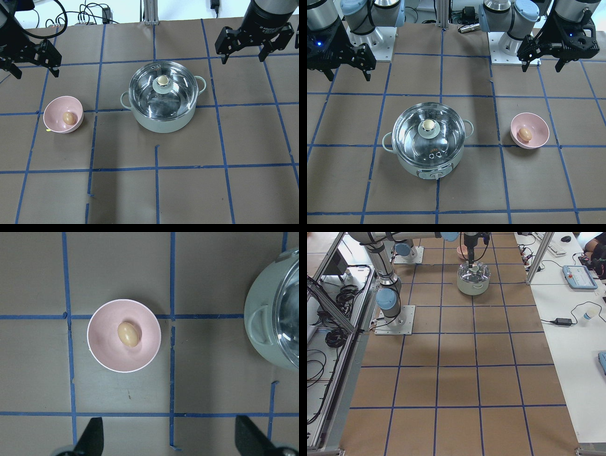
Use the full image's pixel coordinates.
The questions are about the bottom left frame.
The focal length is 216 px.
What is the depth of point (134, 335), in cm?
46.1
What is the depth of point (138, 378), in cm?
51.8
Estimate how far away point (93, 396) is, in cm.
52.6
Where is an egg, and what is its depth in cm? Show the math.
Location: (128, 333)
Opposite edges: (119, 325), (138, 343)
Apparent size = √((138 − 119)² + (343 − 325)²) = 26 px
Physical size ≈ 5.6 cm
Depth = focal length × physical size ÷ apparent size = 216 × 5.6 ÷ 26 = 46.5 cm
